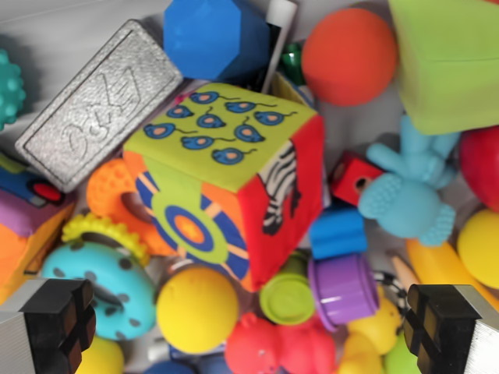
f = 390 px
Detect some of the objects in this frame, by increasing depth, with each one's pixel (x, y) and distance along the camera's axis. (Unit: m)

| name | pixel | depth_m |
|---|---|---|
| colorful fabric cube | [230, 178] | 0.174 |
| colorful fabric cube | [448, 75] | 0.203 |
| blue faceted toy | [219, 40] | 0.227 |
| red-orange ball | [349, 58] | 0.236 |
| colorful fabric cube | [33, 212] | 0.264 |
| silver metallic box | [131, 75] | 0.265 |
| blue faceted toy | [12, 95] | 0.266 |
| light blue rubber toy | [405, 201] | 0.276 |
| yellow ball | [197, 309] | 0.286 |
| yellow ball | [478, 241] | 0.288 |
| purple plastic cup | [344, 288] | 0.288 |
| light blue rubber toy | [124, 304] | 0.295 |
| blue toy block | [339, 231] | 0.296 |
| yellow ball | [380, 329] | 0.309 |
| green plastic cup | [288, 298] | 0.309 |
| yellow ball | [103, 356] | 0.327 |

